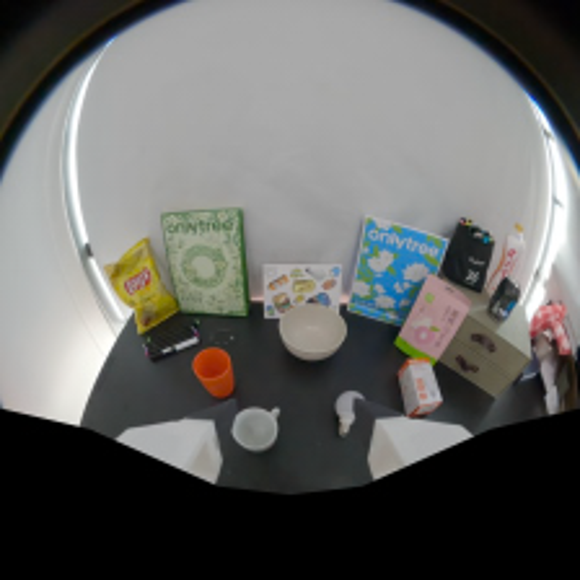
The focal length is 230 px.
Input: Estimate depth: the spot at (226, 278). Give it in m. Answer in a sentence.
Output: Measured from the camera, the spot at (226, 278) is 0.552 m away.
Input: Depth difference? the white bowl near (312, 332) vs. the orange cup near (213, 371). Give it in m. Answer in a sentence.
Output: How much farther the white bowl near (312, 332) is than the orange cup near (213, 371) from the camera: 0.127 m.
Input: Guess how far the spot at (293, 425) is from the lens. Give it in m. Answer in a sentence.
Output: The depth of the spot at (293, 425) is 0.380 m.
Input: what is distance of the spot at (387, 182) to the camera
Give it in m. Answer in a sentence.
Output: Relative to the camera, the spot at (387, 182) sits at a depth of 0.440 m.
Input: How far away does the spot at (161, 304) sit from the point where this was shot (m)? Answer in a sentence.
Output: The distance from the camera to the spot at (161, 304) is 0.551 m.
